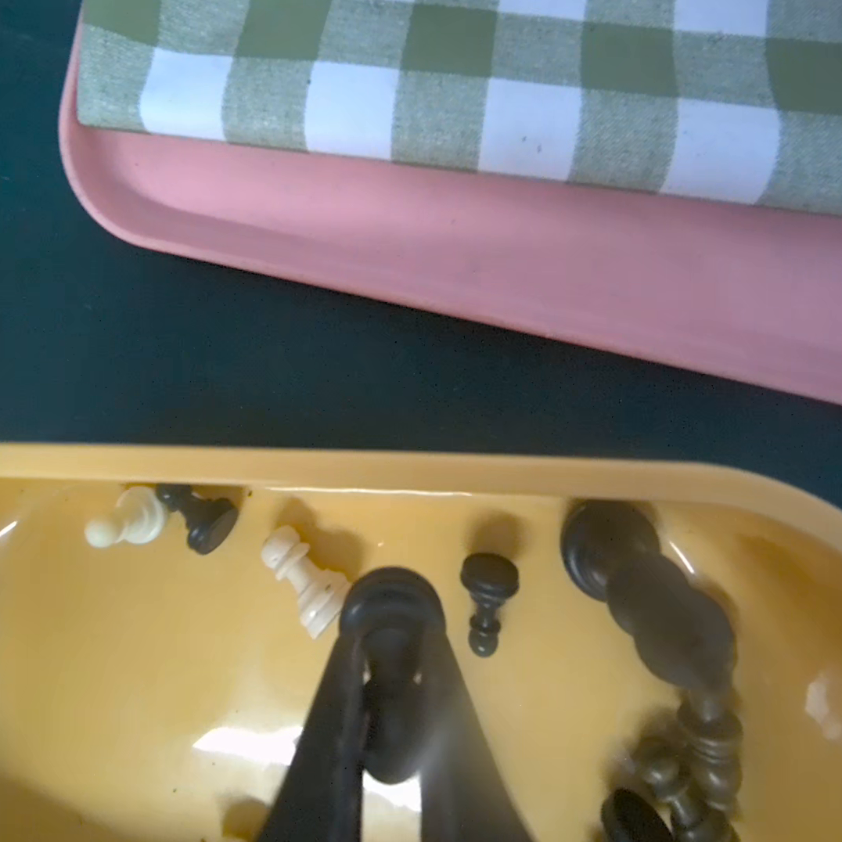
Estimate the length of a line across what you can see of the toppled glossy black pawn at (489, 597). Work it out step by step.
True size ≈ 2.8 cm
Edge pixels: (489, 553), (489, 655)
Apparent size = 655 − 553 = 102 px
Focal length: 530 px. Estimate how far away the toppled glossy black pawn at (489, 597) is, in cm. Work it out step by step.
Distance = focal length × true size ÷ apparent size = 530 × 2.8 ÷ 102 = 14.5 cm
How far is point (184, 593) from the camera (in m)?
0.164
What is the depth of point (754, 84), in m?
0.136
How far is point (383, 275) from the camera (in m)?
0.149
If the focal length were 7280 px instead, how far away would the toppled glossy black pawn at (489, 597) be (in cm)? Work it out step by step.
Distance = focal length × true size ÷ apparent size = 7280 × 2.8 ÷ 102 = 199.8 cm
